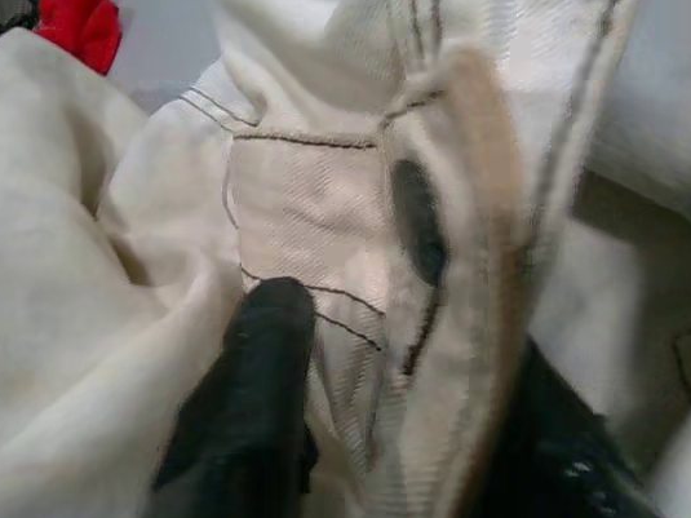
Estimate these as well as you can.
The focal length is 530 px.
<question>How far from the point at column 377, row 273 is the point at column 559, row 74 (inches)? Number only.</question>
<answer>1.8</answer>
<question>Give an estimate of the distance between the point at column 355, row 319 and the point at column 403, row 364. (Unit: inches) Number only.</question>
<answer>1.2</answer>
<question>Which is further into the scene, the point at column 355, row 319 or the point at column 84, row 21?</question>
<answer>point at column 84, row 21</answer>
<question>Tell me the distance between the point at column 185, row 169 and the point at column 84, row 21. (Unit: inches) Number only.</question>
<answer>13.4</answer>
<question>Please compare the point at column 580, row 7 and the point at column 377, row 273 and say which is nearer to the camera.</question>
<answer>point at column 580, row 7</answer>
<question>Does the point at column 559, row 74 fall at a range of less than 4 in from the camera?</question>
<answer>yep</answer>
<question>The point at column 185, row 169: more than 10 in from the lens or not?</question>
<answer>nope</answer>
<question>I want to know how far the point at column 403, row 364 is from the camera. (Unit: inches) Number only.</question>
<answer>2.7</answer>
